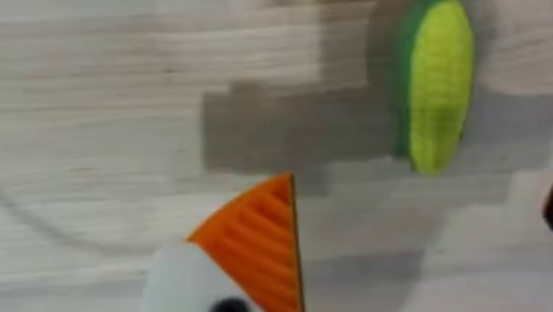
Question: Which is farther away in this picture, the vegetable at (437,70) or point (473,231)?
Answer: Point (473,231) is further away.

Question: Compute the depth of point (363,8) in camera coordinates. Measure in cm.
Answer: I'd estimate 24.9cm.

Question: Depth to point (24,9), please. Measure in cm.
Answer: Maybe 24.9cm.

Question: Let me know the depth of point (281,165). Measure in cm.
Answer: Maybe 26.7cm.

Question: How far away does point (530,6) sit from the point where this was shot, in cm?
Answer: Estimated at 24.9cm.

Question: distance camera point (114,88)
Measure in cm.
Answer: 25.7cm from the camera.

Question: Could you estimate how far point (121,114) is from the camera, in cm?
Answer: 26.0cm or so.

